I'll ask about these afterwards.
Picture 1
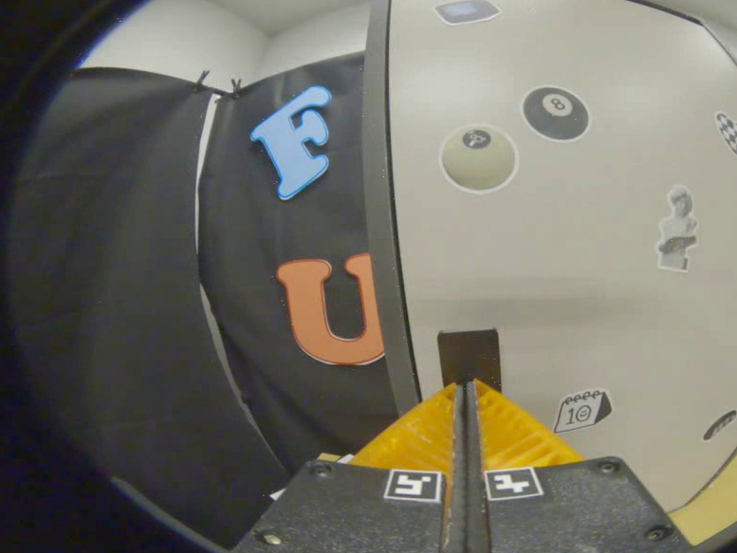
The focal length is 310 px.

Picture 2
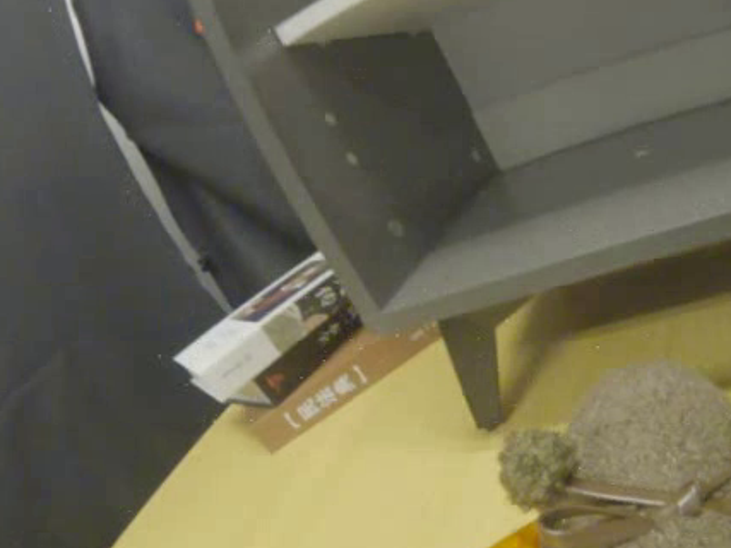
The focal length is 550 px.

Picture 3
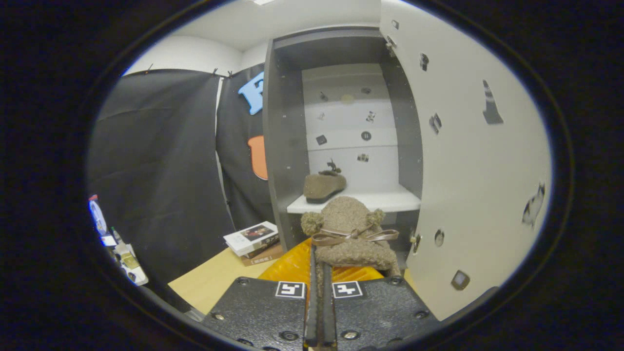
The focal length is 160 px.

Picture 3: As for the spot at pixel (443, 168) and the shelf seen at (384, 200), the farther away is the shelf seen at (384, 200).
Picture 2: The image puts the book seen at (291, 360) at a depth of 57.8 cm.
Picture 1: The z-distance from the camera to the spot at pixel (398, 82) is 17.6 cm.
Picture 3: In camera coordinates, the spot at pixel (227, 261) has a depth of 55.7 cm.
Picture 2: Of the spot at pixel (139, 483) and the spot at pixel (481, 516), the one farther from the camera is the spot at pixel (139, 483).
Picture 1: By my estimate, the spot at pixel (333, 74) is 75.3 cm from the camera.
